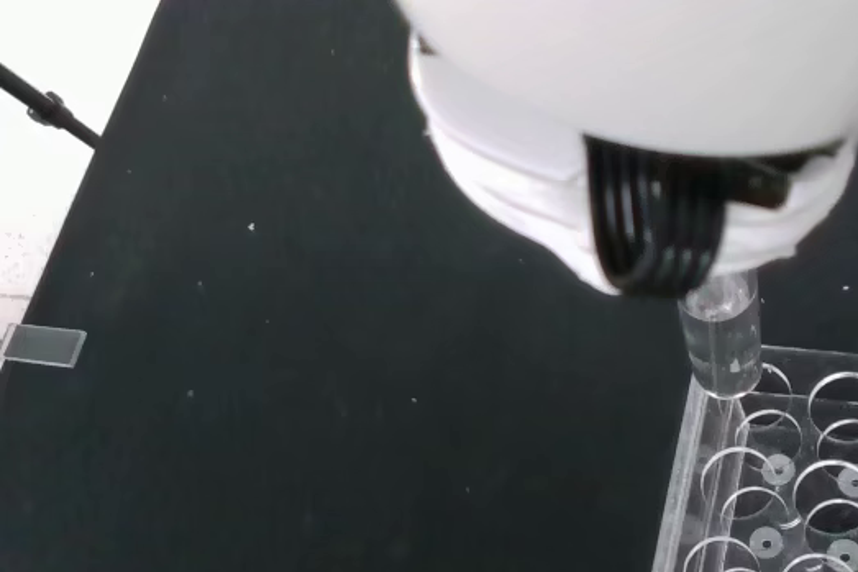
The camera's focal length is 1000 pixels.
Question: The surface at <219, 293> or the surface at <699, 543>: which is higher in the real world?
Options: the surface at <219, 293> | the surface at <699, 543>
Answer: the surface at <699, 543>

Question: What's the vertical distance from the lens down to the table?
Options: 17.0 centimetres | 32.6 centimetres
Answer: 32.6 centimetres

